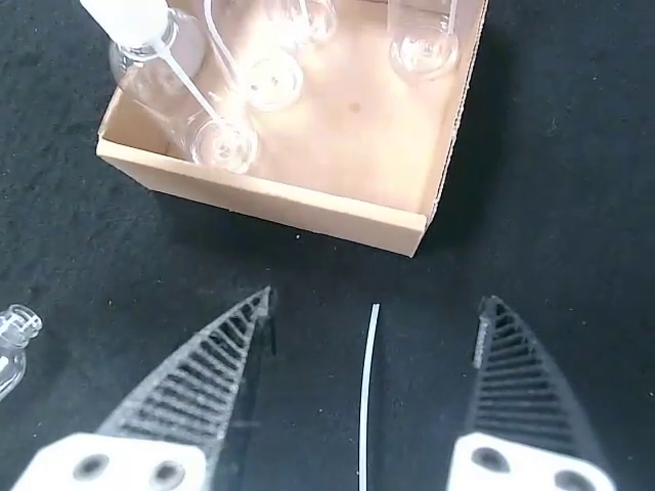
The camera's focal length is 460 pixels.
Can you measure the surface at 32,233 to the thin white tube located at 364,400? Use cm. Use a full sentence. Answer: The distance separating the surface at 32,233 and the thin white tube located at 364,400 is roughly 20.8 centimetres.
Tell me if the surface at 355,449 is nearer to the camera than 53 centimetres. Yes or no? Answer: Yes.
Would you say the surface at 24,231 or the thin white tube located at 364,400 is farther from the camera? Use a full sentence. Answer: Of the surface at 24,231 and the thin white tube located at 364,400, the more distant from the viewpoint is the surface at 24,231.
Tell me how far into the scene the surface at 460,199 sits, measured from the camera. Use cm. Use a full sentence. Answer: The distance from the camera to the surface at 460,199 is 23.5 centimetres.
